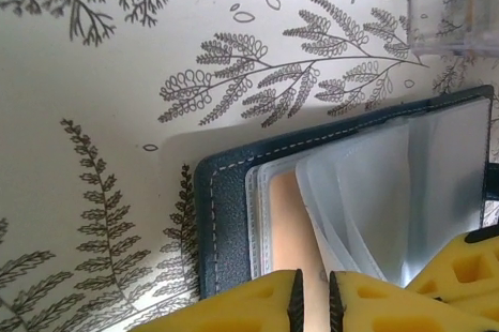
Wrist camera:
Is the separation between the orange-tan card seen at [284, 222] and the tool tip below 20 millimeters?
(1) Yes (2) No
(2)
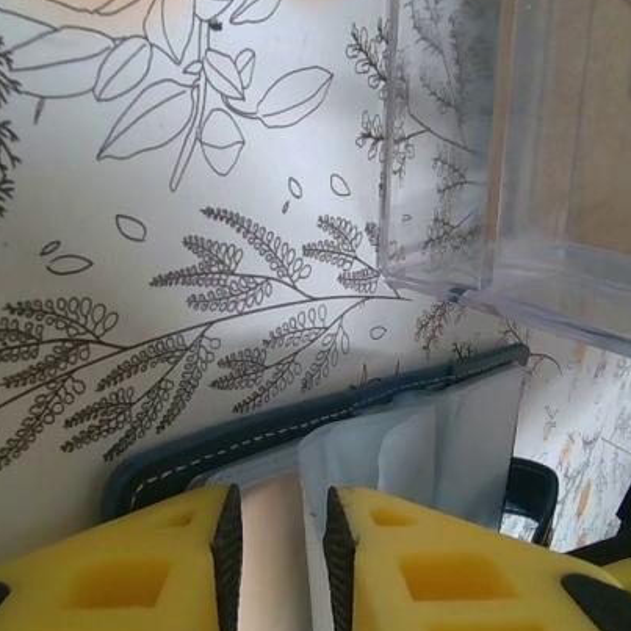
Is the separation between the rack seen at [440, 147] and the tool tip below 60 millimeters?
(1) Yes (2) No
(2)
